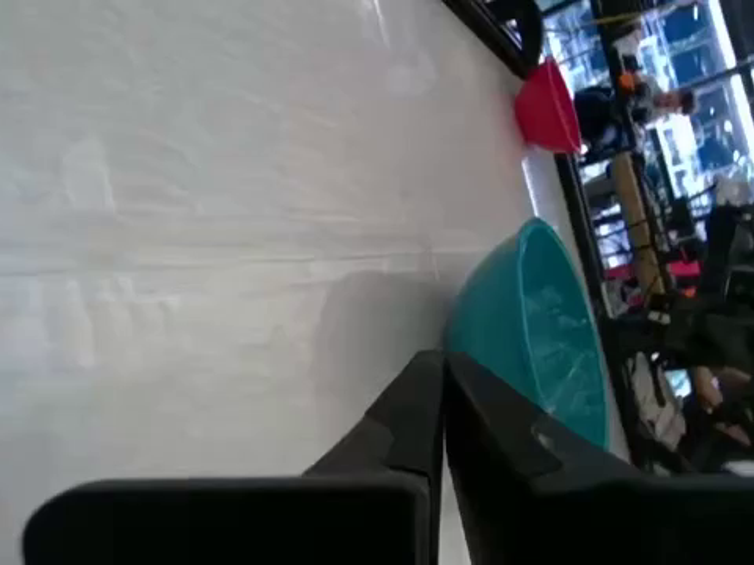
Left of the end effector or right of it, where's the teal bowl at (547, 339)?
Answer:
Right for the teal bowl at (547, 339).
Distance from the jaw tips to the teal bowl at (547, 339) along the approach axis? Answer in cm.
Answer:
The teal bowl at (547, 339) is 22.4 cm ahead.
